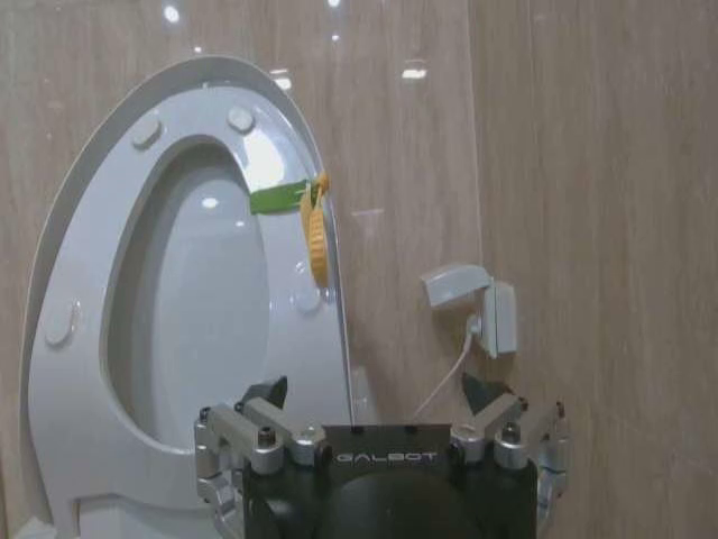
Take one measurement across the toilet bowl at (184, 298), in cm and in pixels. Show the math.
Real size ≈ 37.3 cm
Opposite edges: (28, 314), (339, 284)
Size in pixels = √((339 - 28)² + (314 - 284)²) = 312 px
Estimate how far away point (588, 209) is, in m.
0.420
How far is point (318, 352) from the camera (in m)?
0.377
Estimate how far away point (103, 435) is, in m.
0.390
